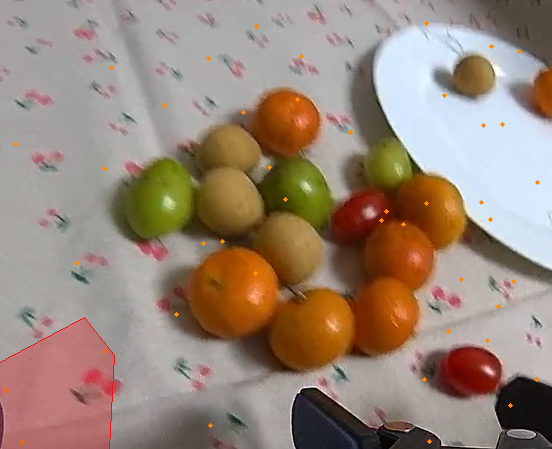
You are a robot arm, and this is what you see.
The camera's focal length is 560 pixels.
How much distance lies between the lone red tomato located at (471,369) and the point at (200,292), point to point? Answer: 11.2 cm
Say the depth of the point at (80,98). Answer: 27.0 cm
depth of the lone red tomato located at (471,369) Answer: 20.9 cm
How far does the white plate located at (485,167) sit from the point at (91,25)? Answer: 24.4 cm
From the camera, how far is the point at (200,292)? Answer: 19.8 cm
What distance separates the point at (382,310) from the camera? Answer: 20.5 cm
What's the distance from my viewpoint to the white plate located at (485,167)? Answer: 30.4 cm
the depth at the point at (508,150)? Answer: 32.1 cm
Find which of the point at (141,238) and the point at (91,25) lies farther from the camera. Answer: The point at (91,25)
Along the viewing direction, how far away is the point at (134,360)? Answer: 19.4 cm
